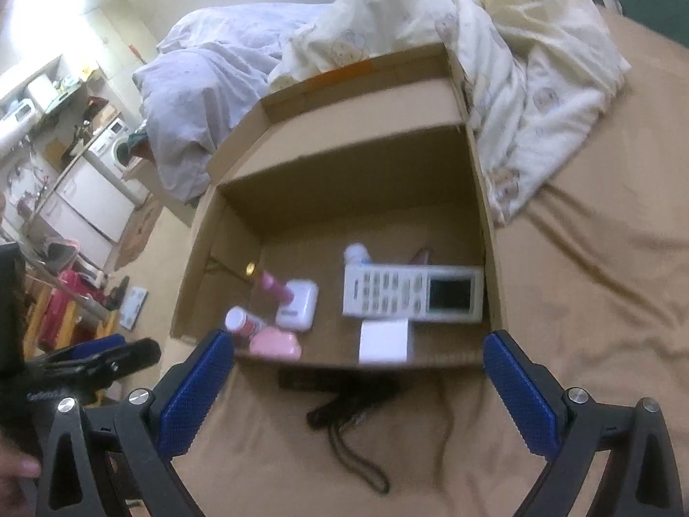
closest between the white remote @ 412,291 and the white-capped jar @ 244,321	The white remote
